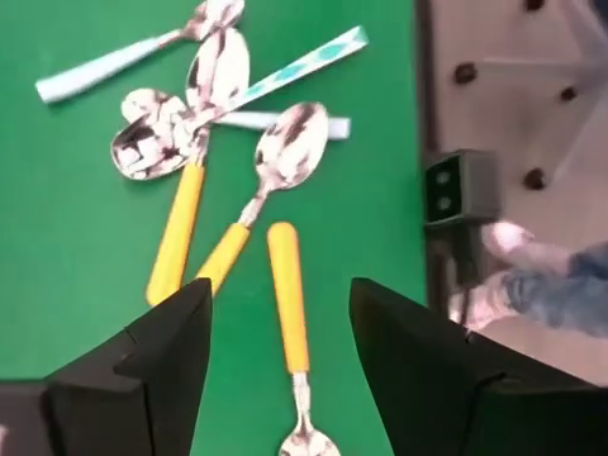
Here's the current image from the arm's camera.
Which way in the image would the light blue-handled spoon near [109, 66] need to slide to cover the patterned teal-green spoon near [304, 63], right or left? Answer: right
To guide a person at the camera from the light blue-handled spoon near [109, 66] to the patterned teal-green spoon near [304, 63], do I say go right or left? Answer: right
